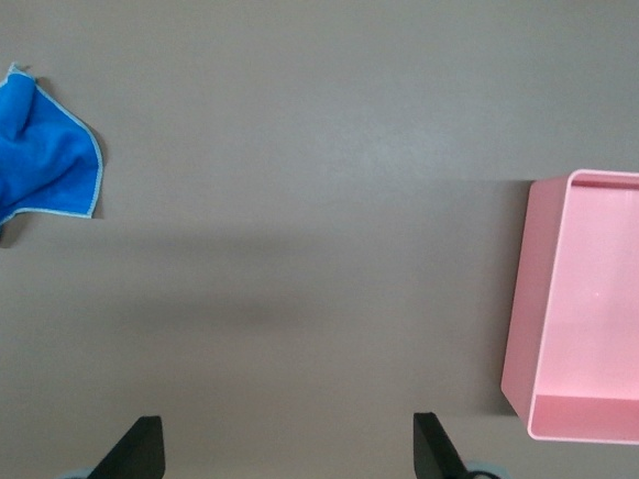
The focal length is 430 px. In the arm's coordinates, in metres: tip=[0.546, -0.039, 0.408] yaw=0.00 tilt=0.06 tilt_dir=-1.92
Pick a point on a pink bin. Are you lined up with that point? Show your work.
Pink bin: pixel (535, 330)
Going straight down, the gripper lands at: (313, 258)
Error right in the picture: about 0.270 m
Error up in the picture: about -0.079 m
Picture right, in the arm's axes = (cos(yaw), sin(yaw)) = (cos(0.00), sin(0.00)) = (1.000, 0.000)
Picture up, in the arm's axes = (-sin(yaw), cos(yaw)) = (0.000, 1.000)
Move = error right * picture right + error up * picture up = 0.270 * (1.000, 0.000) + (-0.079) * (0.000, 1.000) = (0.270, -0.079) m
Target = tip + move = (0.546, -0.039) + (0.270, -0.079) = (0.816, -0.118) m
Distance to move = sqrt(0.270^2 + (-0.079)^2) = 0.281 m
Lined up (within 0.02 m)? 0.281 >= 0.02, so no
